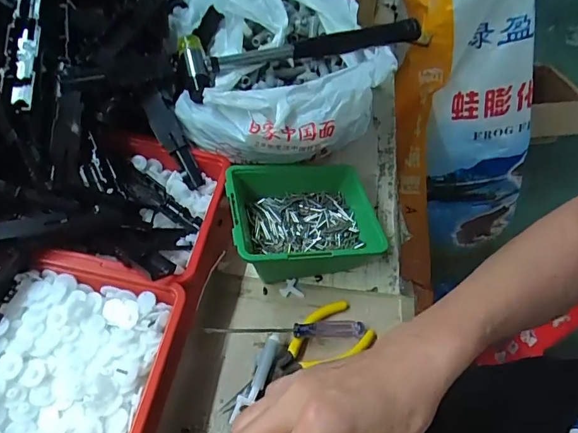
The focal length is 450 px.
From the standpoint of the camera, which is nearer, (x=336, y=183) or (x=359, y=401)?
(x=359, y=401)

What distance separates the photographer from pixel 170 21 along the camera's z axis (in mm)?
464

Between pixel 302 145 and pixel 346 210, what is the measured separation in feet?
0.263

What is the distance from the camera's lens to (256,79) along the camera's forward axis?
0.442 metres

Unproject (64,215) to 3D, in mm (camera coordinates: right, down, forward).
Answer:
(-167, 0, 333)

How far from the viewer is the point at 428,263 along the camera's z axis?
96.4 centimetres

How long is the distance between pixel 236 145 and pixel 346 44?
0.162 meters

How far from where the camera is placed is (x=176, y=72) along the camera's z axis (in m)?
0.424

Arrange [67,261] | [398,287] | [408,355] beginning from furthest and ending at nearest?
1. [398,287]
2. [67,261]
3. [408,355]

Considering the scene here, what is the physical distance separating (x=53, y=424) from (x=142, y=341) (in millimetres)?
69

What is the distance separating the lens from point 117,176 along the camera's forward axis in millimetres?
388

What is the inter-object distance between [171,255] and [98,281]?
0.210 ft

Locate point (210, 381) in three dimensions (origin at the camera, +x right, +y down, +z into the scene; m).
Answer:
(-0.059, 0.124, 0.338)

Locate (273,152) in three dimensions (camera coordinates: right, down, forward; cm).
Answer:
(-1.4, -5.6, 39.6)

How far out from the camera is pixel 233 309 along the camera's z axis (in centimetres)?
37.9

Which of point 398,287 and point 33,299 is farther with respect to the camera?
point 398,287

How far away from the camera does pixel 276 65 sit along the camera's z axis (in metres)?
0.465

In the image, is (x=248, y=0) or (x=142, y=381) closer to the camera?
(x=142, y=381)

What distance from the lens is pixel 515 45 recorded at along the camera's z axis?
76.5 cm

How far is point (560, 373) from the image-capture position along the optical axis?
0.416m

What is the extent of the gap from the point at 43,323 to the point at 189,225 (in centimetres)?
13.1

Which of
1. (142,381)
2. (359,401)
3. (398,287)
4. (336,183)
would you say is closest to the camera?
(359,401)

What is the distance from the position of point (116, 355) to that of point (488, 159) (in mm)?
762
